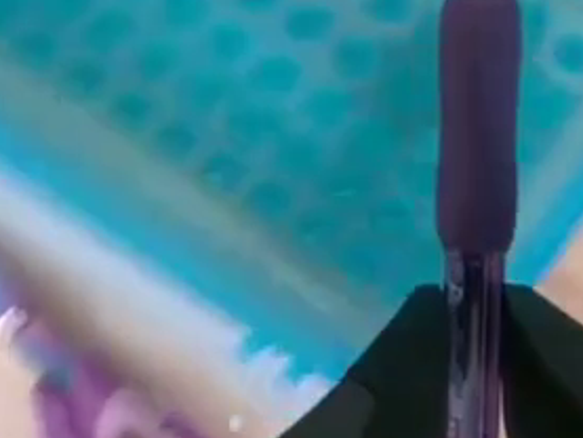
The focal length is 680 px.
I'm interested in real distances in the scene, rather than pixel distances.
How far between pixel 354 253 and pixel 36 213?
0.102 meters

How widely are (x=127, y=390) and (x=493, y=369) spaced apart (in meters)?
0.166

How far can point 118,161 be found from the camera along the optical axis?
221mm

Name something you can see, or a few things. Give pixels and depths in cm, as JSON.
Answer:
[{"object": "purple pen", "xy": [476, 121], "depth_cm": 8.5}]

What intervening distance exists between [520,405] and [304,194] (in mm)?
127

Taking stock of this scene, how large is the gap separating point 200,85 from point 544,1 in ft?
0.330

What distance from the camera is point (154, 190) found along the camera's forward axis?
220 millimetres

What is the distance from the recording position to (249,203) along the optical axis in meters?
0.212

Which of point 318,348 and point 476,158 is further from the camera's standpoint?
point 318,348

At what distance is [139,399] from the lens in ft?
0.771

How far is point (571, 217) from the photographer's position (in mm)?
186

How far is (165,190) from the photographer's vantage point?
0.720 ft

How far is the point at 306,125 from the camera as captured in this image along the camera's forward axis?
0.201 m

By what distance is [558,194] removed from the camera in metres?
0.185

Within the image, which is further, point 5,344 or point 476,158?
point 5,344

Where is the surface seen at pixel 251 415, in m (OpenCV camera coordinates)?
(-0.012, 0.064, 0.228)

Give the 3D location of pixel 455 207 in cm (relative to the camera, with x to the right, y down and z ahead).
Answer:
(2.2, -0.2, 8.9)

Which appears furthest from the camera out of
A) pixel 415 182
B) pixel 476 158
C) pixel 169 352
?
pixel 169 352
